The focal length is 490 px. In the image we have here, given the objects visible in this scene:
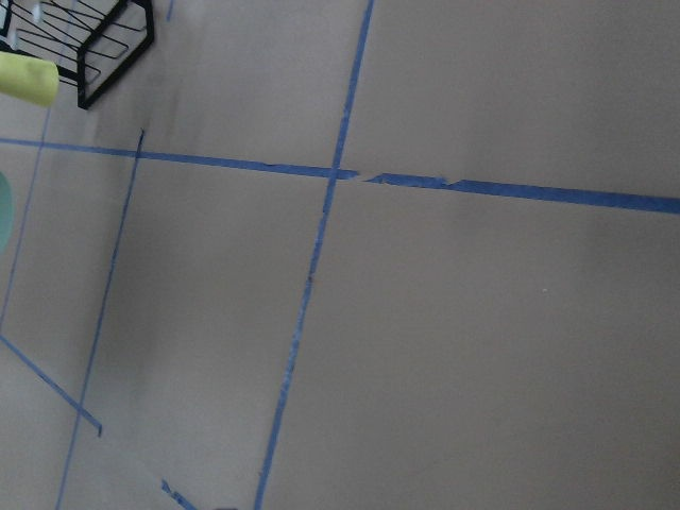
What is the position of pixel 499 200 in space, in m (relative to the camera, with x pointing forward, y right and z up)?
(0.383, 0.123, 0.041)

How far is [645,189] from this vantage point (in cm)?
32.2

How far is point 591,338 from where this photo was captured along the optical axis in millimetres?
329

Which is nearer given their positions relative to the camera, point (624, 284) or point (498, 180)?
point (624, 284)

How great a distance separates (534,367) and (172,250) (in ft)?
1.58

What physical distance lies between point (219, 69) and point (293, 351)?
1.275 feet

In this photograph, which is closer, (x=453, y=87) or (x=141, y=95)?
(x=453, y=87)

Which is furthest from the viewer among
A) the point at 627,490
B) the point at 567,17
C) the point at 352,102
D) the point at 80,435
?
the point at 80,435

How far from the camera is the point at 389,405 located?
417 mm

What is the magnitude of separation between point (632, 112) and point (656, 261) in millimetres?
104

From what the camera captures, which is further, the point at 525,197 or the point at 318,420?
the point at 318,420

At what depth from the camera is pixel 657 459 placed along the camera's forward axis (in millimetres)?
297

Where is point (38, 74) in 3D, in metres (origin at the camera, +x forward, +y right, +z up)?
(0.770, -0.476, 0.281)

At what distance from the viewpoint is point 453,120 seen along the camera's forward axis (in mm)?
418

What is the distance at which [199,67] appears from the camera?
0.68 meters

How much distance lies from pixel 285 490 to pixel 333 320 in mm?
172

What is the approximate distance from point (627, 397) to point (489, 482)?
0.377 ft

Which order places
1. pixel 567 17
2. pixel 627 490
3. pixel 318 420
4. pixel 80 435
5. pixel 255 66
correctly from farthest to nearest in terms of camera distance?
pixel 80 435, pixel 255 66, pixel 318 420, pixel 567 17, pixel 627 490

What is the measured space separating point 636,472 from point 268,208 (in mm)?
405

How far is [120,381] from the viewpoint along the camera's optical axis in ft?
2.26

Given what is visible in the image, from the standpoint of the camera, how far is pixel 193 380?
587 millimetres

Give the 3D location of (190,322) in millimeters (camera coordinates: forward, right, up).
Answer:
(608, -186, -86)

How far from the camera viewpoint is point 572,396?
331mm
